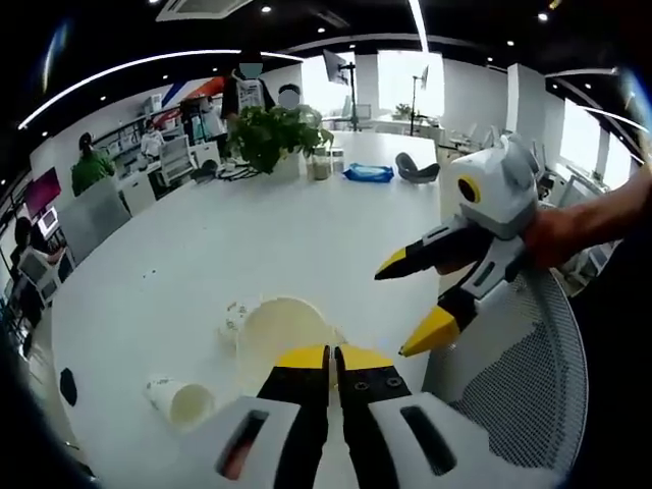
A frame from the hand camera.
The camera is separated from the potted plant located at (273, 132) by 0.612 metres.
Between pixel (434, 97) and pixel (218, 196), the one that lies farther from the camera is pixel (434, 97).
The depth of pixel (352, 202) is 0.605 metres.
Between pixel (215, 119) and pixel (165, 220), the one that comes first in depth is pixel (165, 220).
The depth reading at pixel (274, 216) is 0.558 metres.
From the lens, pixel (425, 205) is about 0.580 metres away.
